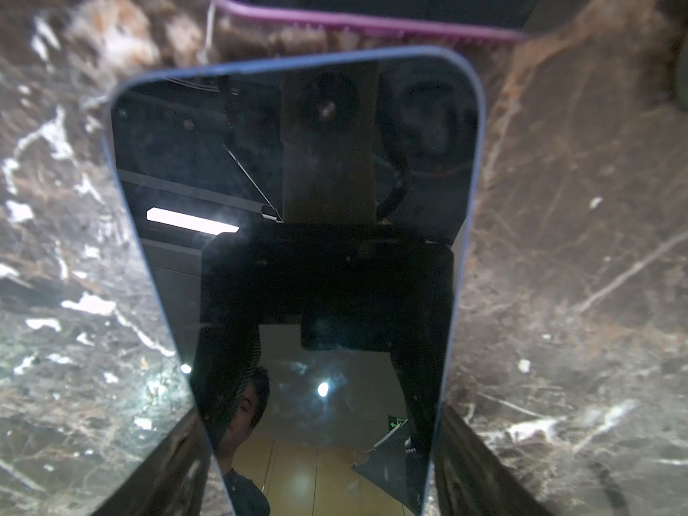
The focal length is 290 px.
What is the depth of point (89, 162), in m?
0.063
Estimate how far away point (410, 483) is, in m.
0.107
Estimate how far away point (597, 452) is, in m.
0.110
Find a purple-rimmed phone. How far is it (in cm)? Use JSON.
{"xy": [475, 20], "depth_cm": 4.9}
